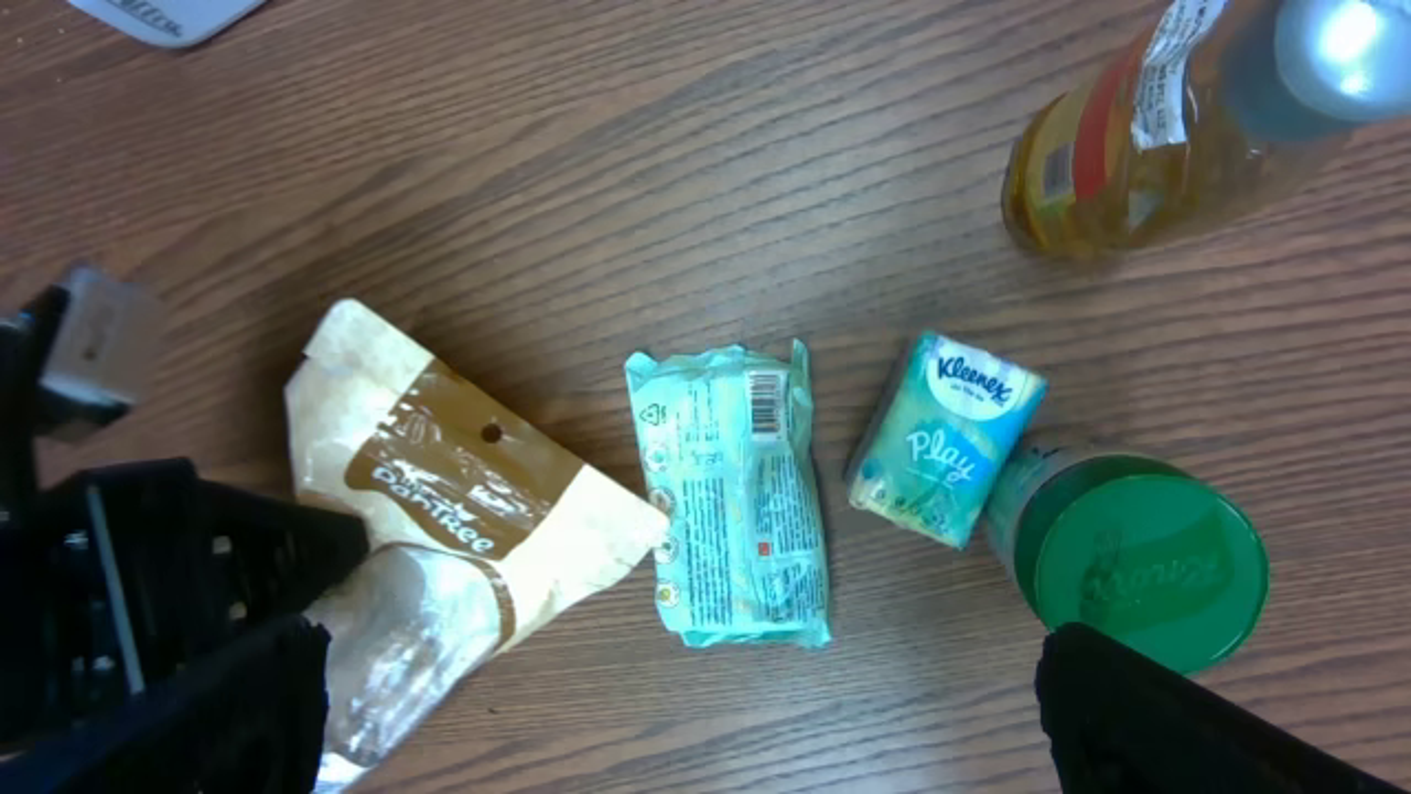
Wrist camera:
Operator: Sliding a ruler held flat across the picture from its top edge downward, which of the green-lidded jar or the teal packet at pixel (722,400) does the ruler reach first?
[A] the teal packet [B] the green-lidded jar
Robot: A
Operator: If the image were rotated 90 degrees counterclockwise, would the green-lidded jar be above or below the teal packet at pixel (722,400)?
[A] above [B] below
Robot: A
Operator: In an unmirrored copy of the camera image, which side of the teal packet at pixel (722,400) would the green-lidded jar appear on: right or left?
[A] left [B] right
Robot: B
